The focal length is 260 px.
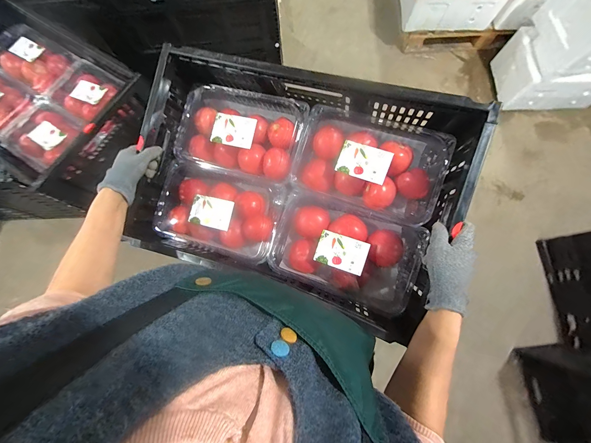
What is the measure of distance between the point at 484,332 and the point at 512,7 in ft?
6.029

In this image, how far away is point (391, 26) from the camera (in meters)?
1.697

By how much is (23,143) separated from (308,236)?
2.943 feet

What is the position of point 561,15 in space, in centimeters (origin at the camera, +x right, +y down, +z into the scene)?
(131.7, -102.3, 127.9)

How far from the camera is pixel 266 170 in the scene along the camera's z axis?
1.772ft

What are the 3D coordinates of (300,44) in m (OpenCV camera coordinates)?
(0.038, -1.257, 1.831)

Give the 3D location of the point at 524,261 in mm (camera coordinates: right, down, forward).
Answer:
(1278, 225, 1440)

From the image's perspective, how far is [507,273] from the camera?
1472 mm

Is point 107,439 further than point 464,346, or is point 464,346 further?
point 464,346

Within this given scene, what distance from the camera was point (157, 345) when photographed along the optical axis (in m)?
0.182

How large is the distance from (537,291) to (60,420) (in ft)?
6.104

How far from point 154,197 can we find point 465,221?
1.965 feet

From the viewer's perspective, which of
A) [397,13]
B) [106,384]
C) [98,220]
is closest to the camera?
[106,384]

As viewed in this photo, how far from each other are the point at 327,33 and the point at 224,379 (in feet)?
7.251

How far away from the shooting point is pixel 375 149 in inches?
18.62

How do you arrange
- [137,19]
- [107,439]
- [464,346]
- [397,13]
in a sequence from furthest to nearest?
[397,13] → [464,346] → [137,19] → [107,439]

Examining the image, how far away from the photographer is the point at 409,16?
150.9cm

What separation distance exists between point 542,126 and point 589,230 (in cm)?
69.1

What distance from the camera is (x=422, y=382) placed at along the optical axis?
0.337 metres

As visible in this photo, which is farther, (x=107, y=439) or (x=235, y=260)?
(x=235, y=260)

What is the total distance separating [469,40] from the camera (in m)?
1.695

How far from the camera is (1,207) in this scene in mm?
1473

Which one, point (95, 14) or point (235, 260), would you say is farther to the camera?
point (95, 14)
